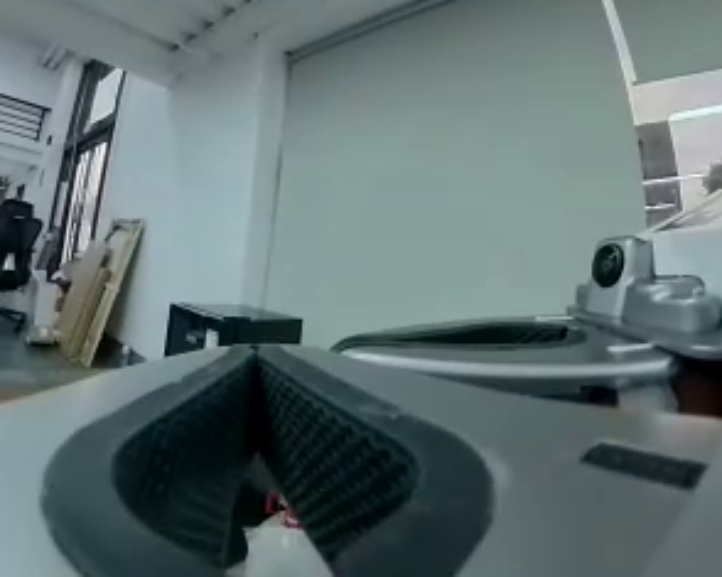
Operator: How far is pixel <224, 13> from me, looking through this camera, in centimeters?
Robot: It's 189.3 cm away.
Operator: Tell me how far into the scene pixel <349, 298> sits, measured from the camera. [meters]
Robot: It's roughly 1.861 m from the lens.
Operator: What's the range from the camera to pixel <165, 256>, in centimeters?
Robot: The depth is 238.8 cm.
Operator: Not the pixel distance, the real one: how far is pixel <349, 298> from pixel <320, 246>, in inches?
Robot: ~12.3 in
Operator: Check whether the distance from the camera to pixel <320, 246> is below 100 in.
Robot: yes
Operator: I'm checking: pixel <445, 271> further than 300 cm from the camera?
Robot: no
